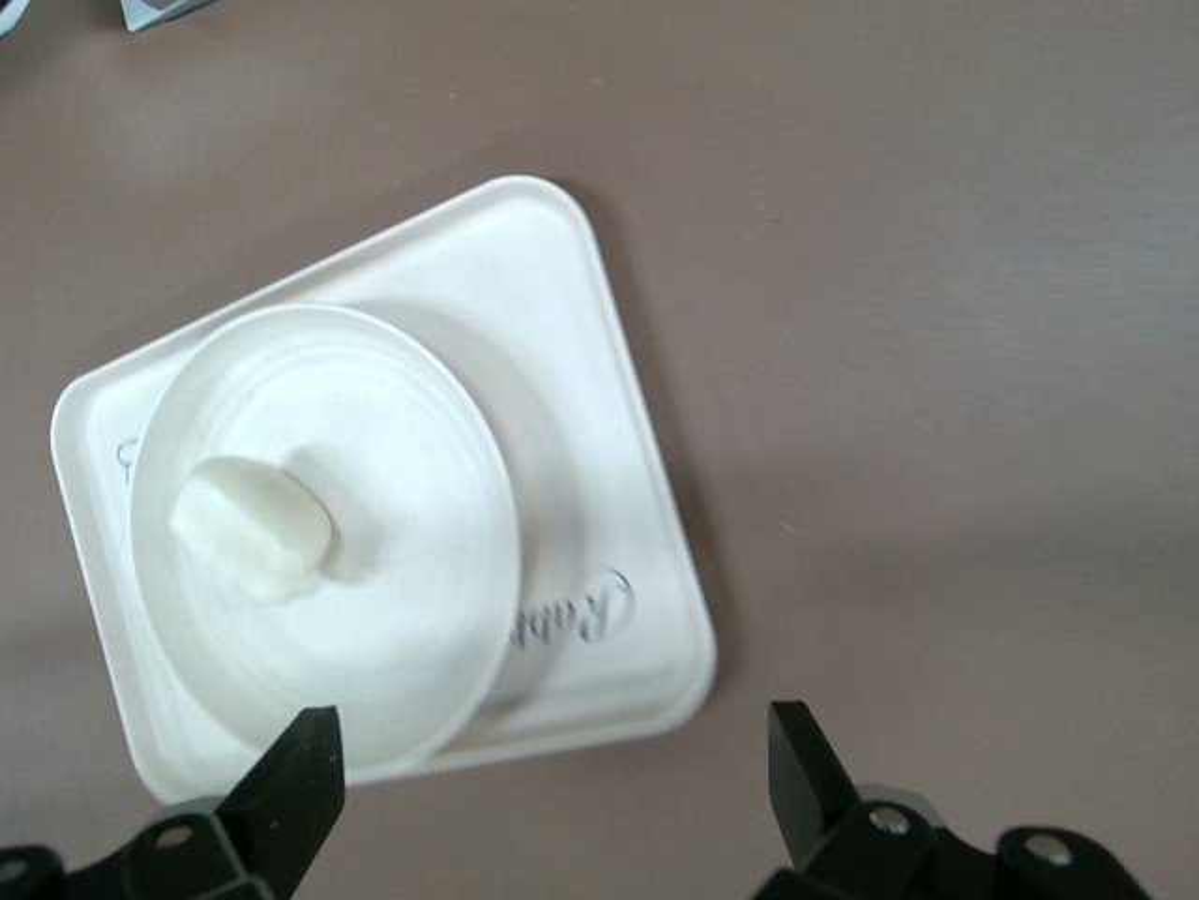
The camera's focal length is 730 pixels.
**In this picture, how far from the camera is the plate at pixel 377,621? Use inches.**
About 12.4 in

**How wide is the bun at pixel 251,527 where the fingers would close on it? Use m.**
About 0.062 m

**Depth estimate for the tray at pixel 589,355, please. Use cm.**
About 27.9 cm

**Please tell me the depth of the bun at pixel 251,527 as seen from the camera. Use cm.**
About 28.3 cm

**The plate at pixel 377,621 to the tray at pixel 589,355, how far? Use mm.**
About 150 mm

